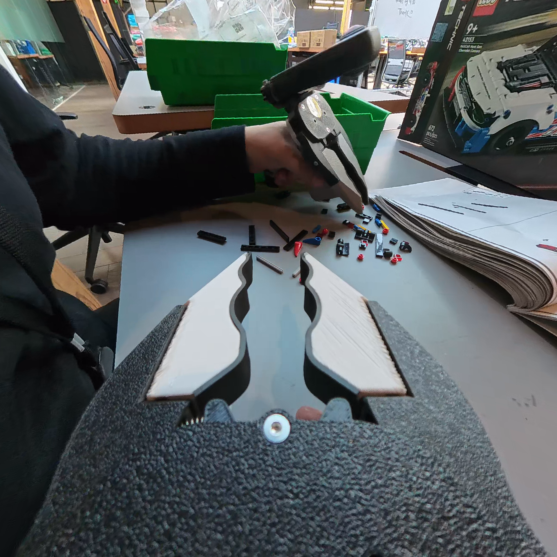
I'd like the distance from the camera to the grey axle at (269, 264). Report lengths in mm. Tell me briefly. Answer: Estimated at 267 mm.
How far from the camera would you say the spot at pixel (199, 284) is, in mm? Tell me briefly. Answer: 250 mm, roughly.
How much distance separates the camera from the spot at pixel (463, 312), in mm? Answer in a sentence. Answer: The depth is 226 mm.
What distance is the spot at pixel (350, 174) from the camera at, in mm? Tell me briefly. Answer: Depth: 321 mm.
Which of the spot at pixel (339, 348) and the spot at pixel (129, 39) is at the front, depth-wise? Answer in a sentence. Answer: The spot at pixel (339, 348) sits closer.
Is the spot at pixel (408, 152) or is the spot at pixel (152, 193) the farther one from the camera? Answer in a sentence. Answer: I think the spot at pixel (408, 152).
